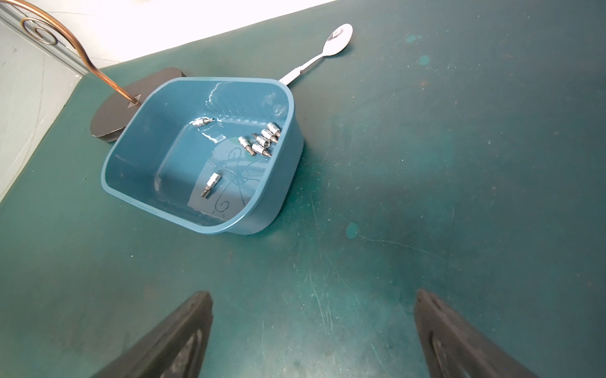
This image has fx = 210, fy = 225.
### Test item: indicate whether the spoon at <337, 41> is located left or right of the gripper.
right

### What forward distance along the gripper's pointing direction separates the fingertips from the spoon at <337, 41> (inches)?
about 12 inches

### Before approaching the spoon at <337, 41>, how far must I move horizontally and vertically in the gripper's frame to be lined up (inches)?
right 2 inches, then up 5 inches

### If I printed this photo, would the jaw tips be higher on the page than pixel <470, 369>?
yes

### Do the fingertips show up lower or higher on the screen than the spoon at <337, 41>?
lower

